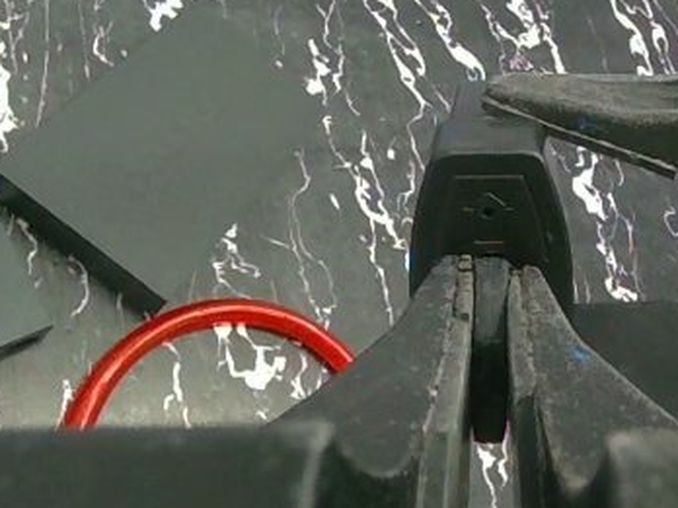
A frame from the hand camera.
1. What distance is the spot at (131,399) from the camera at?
0.425 meters
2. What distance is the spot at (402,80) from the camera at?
0.580 meters
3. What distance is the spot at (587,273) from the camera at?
0.595 meters
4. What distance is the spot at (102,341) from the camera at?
0.429 meters
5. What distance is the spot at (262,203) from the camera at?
0.495 meters
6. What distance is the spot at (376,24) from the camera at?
0.591 meters
